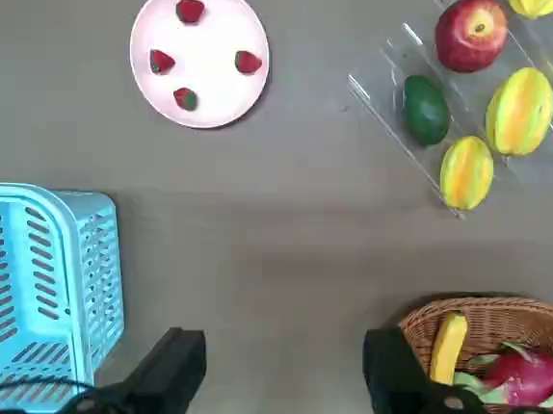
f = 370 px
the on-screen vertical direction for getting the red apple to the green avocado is down
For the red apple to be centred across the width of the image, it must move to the left.
